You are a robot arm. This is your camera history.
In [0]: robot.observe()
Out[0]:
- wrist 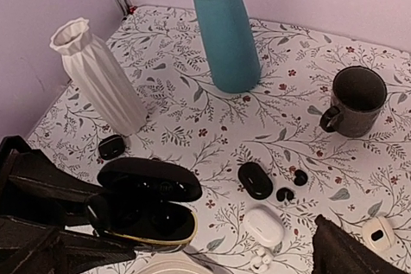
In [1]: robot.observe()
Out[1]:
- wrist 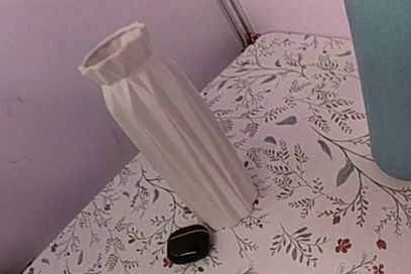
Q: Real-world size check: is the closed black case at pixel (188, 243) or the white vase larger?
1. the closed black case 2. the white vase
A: 2.
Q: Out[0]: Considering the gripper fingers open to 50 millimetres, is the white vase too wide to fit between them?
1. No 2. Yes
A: 2.
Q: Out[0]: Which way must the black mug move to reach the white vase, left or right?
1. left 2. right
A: 1.
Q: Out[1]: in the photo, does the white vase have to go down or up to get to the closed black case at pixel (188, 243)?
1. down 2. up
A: 1.
